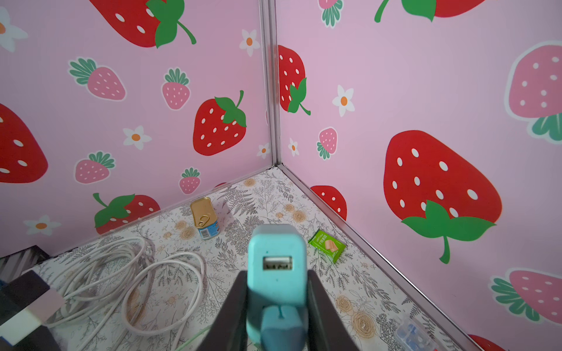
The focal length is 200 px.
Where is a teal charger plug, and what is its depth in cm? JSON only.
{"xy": [278, 277], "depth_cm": 7.8}
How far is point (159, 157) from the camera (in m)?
0.575
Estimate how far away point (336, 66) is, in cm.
42.4
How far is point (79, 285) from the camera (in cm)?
43.1
